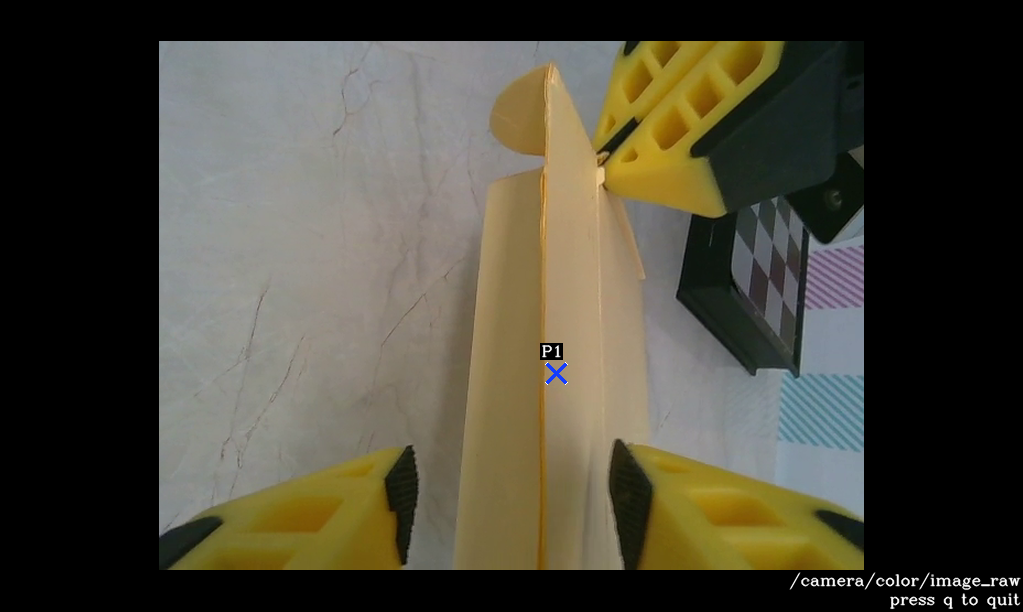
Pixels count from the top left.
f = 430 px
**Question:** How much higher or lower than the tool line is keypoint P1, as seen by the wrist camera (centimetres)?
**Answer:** Up by 1.6cm

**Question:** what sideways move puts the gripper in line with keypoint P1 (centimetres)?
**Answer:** Right by 1.0cm

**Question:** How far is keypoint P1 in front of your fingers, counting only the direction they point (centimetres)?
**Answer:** 1.3cm

